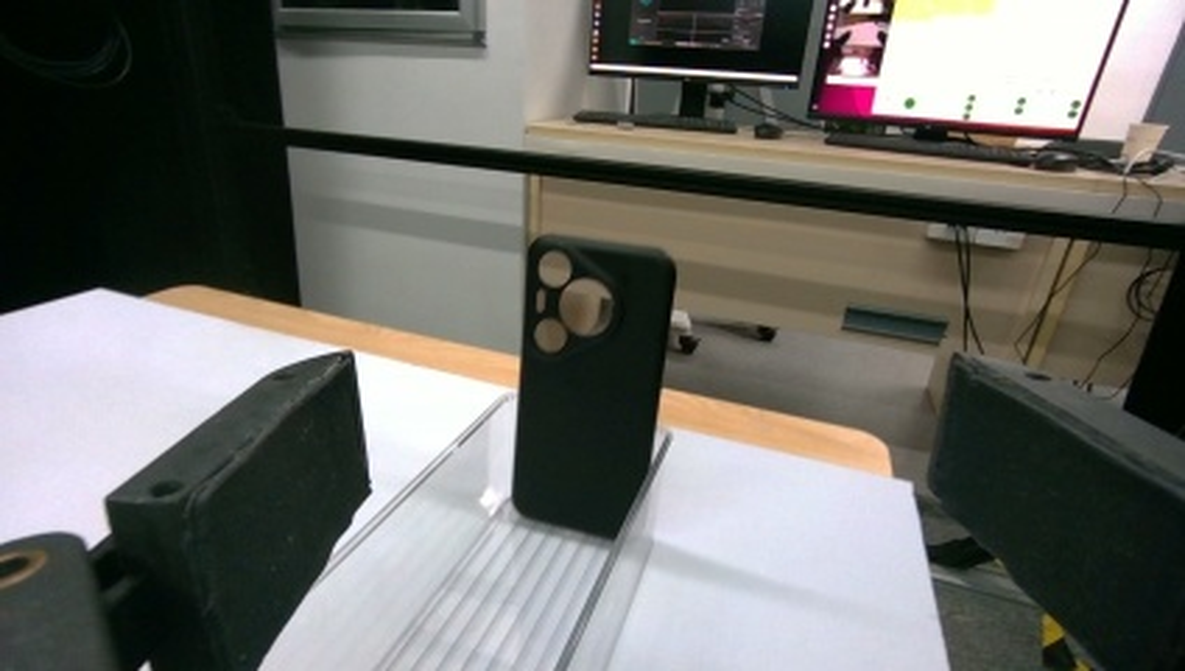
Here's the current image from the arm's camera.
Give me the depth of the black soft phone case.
30.0 cm.
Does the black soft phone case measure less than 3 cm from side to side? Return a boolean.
False
